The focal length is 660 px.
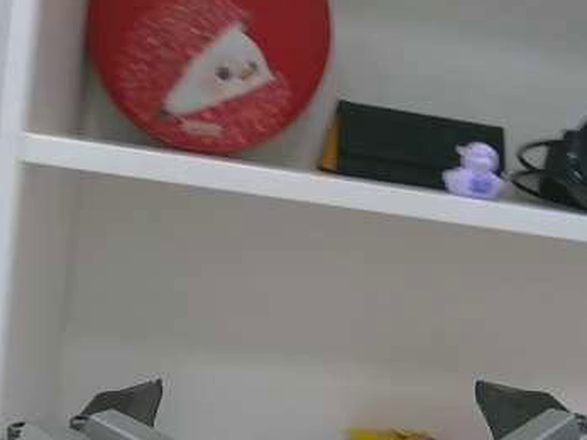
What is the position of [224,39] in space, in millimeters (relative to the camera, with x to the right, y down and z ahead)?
(-61, -159, 588)

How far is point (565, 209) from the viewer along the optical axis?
1.955 feet

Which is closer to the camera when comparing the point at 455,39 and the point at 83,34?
the point at 83,34

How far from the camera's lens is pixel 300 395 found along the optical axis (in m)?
0.719

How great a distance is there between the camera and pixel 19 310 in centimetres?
46.8

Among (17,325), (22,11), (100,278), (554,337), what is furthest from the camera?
(554,337)

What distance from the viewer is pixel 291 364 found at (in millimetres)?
714

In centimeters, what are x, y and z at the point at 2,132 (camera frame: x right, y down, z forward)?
(-18.5, -5.5, 41.8)

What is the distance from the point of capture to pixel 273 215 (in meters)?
0.689

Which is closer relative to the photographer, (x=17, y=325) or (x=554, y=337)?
(x=17, y=325)

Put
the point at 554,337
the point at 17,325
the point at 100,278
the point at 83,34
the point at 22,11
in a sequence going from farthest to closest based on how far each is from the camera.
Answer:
the point at 554,337 > the point at 100,278 > the point at 83,34 > the point at 17,325 > the point at 22,11

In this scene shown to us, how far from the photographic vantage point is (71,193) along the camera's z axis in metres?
0.626

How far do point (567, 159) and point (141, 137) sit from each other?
39.5 cm

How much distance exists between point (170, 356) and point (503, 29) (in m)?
0.492

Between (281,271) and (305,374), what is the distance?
0.389 ft

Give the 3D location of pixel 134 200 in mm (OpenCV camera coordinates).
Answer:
(-161, -19, 669)

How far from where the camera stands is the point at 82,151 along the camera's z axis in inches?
16.77

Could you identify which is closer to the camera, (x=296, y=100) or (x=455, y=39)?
(x=296, y=100)

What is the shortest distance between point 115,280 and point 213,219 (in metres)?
0.119

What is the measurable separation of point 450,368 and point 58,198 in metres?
0.455

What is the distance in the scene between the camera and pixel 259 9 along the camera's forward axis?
0.590 meters

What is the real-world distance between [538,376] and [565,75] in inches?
13.33

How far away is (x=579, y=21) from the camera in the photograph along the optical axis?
0.713 metres
